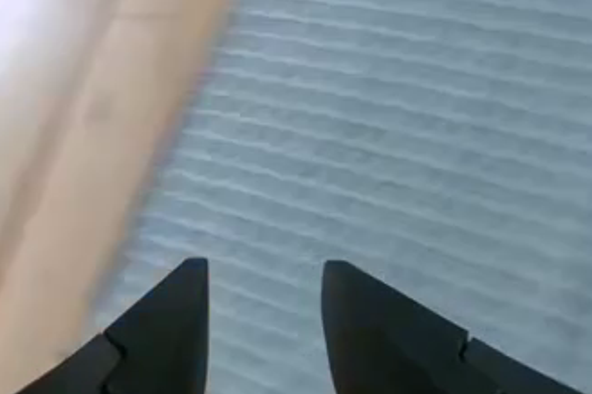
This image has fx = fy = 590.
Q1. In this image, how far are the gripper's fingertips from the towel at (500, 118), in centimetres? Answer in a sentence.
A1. The towel at (500, 118) lies roughly 10.1 centimetres from the fingertips.

